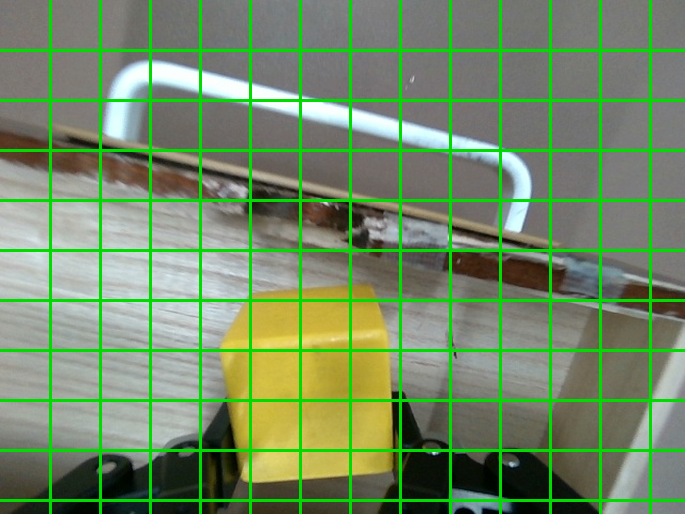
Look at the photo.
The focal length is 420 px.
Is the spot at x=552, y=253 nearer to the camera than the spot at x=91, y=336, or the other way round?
the spot at x=552, y=253

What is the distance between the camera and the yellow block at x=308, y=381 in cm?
~12.1 centimetres

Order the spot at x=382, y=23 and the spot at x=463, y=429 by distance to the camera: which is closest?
the spot at x=463, y=429

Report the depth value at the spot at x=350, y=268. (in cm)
~19.7 centimetres

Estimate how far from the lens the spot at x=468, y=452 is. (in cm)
~22.4 centimetres

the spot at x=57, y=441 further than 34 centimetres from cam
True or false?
false

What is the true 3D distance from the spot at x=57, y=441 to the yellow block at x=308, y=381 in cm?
~18.1 centimetres

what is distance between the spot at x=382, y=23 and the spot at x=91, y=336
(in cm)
~26.1 centimetres

